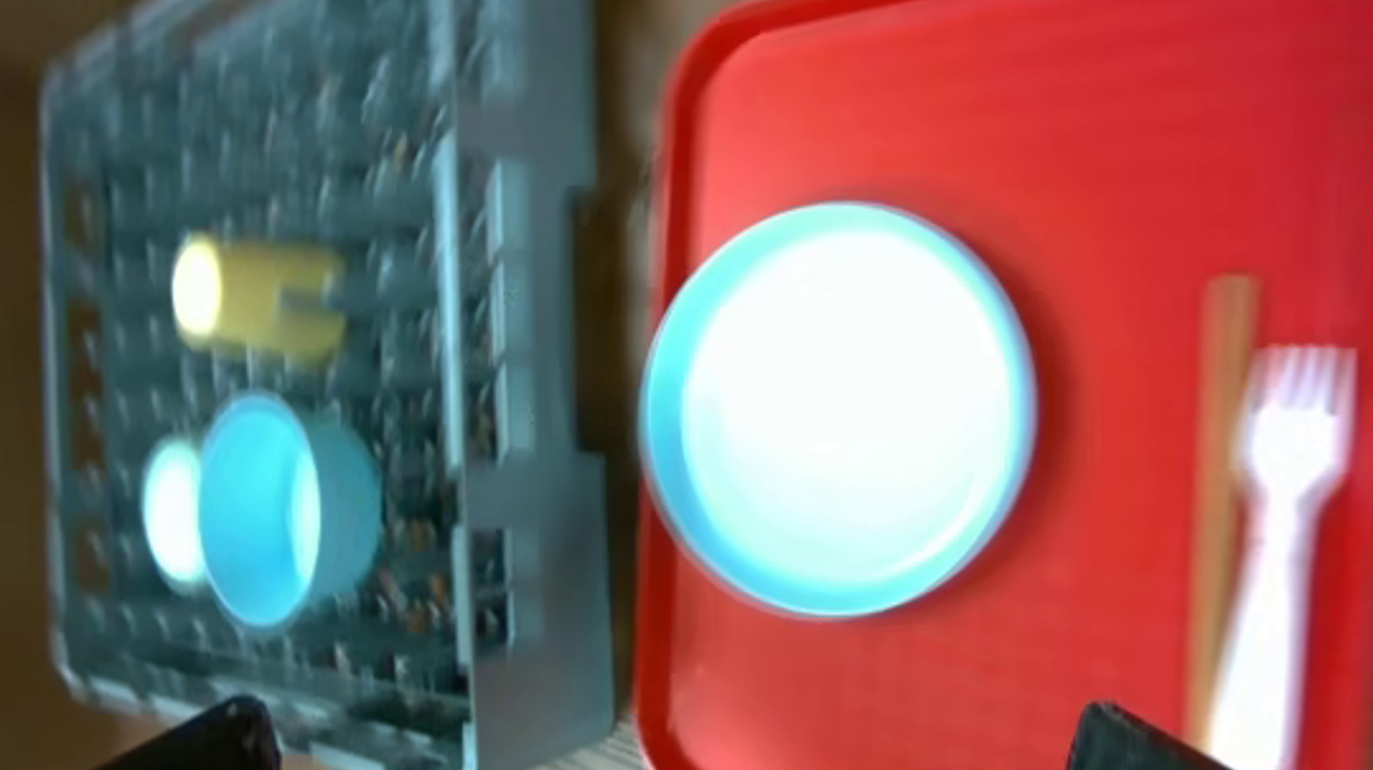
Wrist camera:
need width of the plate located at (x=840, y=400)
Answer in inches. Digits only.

7.5

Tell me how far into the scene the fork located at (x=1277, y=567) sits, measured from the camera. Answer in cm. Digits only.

29.4

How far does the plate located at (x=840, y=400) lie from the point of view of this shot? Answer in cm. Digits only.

39.3

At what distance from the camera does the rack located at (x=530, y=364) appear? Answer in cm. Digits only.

43.4

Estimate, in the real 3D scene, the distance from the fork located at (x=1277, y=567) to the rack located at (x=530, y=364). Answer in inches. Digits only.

13.2

